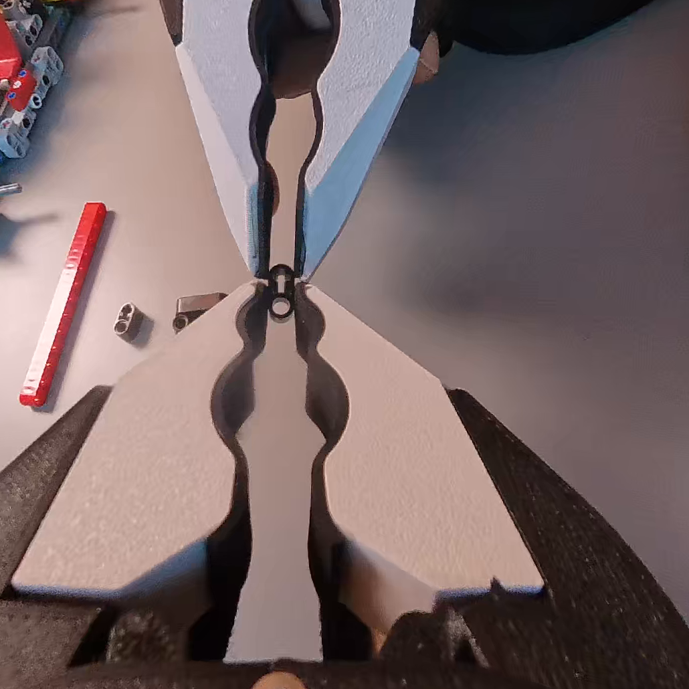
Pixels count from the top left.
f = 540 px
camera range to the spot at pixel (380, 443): 8.6cm
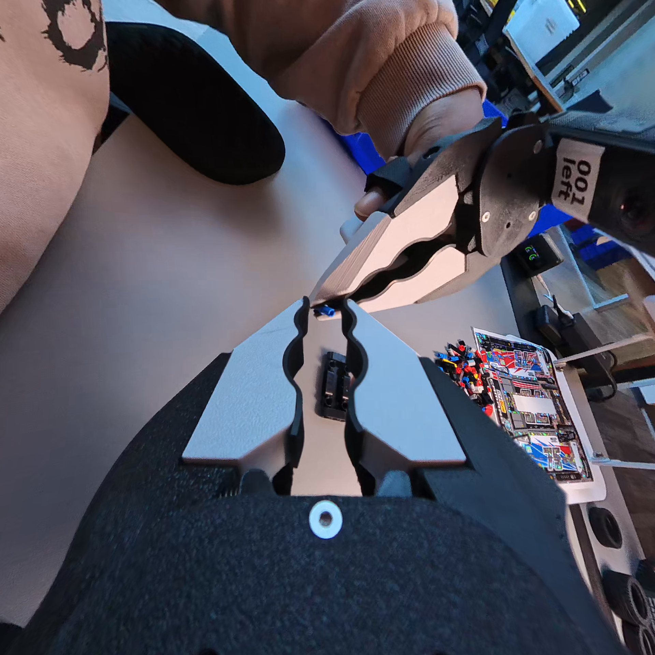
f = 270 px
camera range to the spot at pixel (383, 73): 19.4cm
